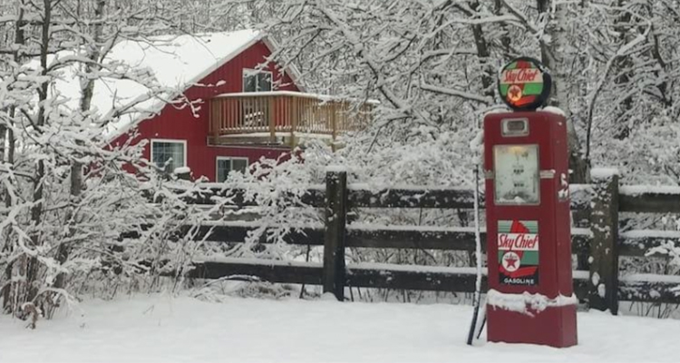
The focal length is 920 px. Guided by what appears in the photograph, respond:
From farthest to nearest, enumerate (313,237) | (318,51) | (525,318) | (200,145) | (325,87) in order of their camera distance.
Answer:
(200,145)
(325,87)
(318,51)
(313,237)
(525,318)

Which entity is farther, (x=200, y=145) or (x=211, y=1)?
(x=200, y=145)

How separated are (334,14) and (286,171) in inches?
71.8

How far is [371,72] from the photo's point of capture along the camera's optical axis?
1070cm

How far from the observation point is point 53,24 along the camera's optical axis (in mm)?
8148

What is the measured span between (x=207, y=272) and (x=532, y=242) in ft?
13.7

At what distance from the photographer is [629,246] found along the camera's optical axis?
8281 mm

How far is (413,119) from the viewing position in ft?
35.6

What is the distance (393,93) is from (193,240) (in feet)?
10.4

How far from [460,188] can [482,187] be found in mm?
313

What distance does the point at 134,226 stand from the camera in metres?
8.76

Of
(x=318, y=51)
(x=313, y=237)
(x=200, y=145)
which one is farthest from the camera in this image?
(x=200, y=145)

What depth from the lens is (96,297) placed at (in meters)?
8.76

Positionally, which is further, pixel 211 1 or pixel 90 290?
pixel 211 1

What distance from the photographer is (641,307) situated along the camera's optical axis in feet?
29.0

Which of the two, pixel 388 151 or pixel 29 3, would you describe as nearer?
pixel 29 3

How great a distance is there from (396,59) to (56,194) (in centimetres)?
454

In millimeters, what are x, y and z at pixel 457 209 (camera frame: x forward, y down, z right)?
(9453, 284, 1207)

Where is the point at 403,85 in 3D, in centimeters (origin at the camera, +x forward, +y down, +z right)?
(1118, -116, 78)

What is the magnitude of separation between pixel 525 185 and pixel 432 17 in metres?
3.57

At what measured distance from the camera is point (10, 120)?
7.09m

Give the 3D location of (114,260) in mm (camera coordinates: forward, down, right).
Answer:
(8438, 728, -2068)

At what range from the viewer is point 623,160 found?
1011 centimetres
